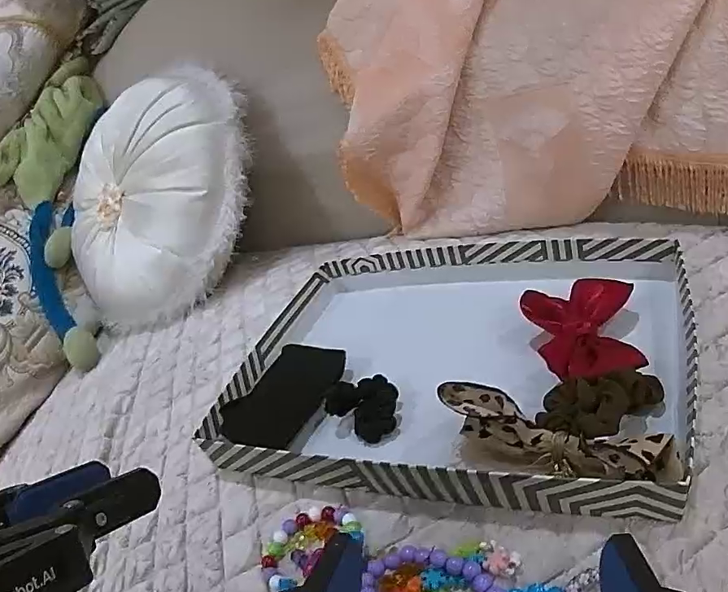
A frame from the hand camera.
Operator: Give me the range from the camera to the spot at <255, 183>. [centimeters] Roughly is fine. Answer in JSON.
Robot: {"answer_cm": 72}
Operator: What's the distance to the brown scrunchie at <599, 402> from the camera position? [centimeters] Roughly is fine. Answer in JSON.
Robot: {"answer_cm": 24}
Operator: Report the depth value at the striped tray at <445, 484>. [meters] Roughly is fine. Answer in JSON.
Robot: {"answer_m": 0.24}
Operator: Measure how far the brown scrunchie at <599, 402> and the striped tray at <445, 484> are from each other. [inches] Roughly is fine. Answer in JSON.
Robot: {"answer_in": 4}
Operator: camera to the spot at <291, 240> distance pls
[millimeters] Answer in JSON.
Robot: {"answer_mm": 746}
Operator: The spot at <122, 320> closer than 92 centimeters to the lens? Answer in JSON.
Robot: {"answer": true}
